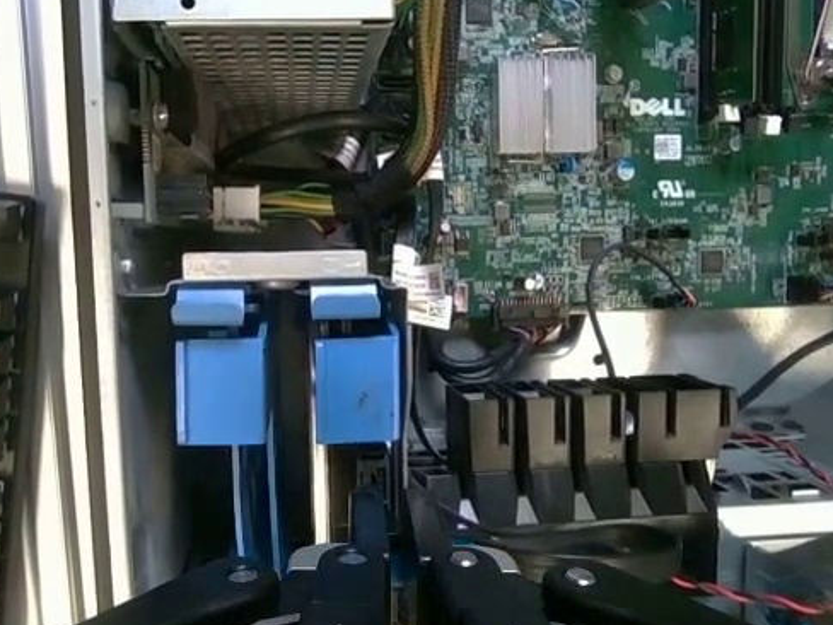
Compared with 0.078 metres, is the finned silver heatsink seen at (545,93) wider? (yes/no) No
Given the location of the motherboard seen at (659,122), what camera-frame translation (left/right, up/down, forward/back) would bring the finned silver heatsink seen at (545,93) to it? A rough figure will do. Right 0.06 metres, down 0.01 metres, forward 0.01 metres
